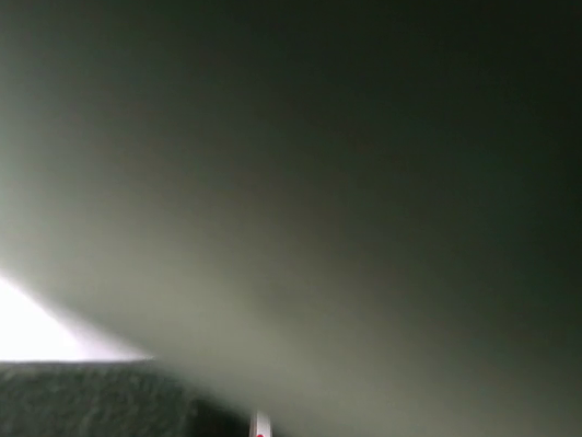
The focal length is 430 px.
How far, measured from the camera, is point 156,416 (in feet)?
0.101

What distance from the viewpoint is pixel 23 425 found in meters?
0.030

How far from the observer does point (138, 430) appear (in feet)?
0.098

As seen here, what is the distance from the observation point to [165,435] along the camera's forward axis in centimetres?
3.1

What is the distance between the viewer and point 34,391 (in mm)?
31
